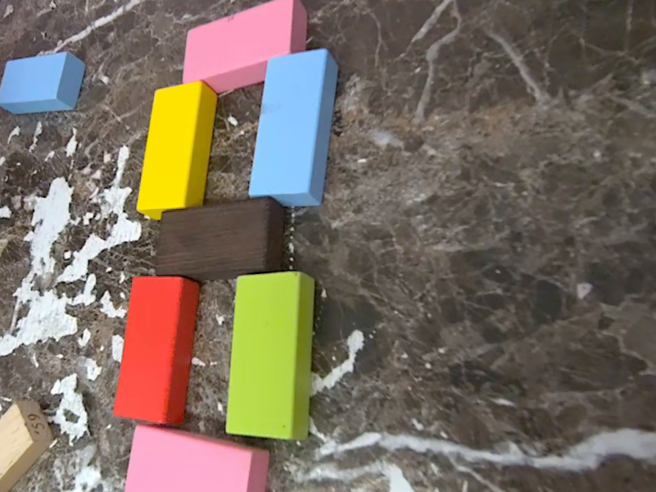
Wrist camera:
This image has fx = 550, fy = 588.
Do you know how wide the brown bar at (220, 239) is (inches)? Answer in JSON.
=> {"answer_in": 1.3}
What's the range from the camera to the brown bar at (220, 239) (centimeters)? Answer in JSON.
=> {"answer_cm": 24.1}
